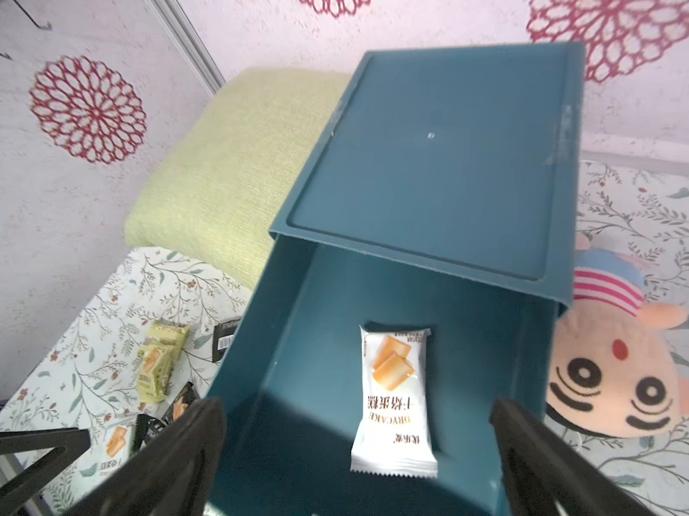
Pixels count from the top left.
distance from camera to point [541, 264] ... 0.146 metres.
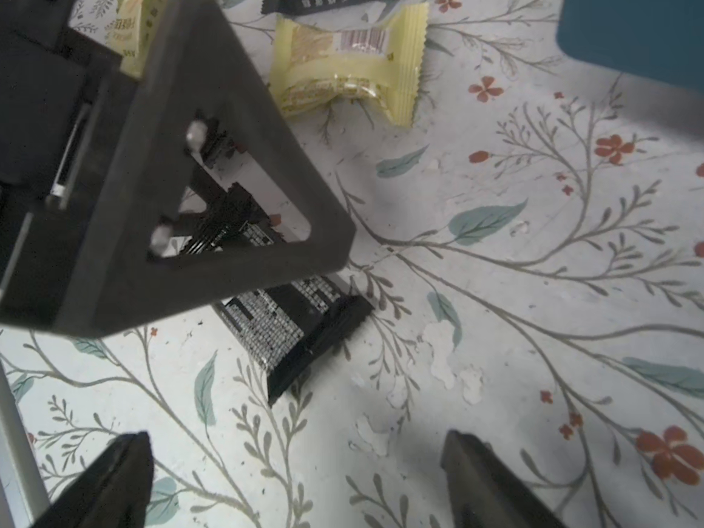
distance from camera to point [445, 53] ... 0.215 metres.
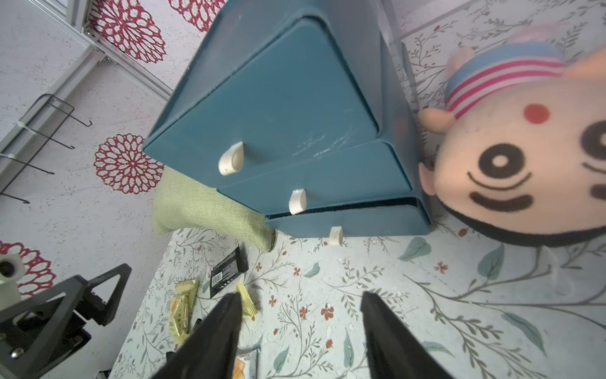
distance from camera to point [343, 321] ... 0.239 metres.
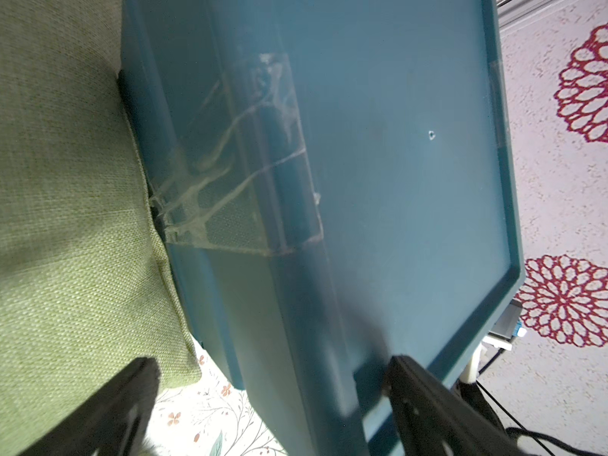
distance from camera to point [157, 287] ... 0.180 metres.
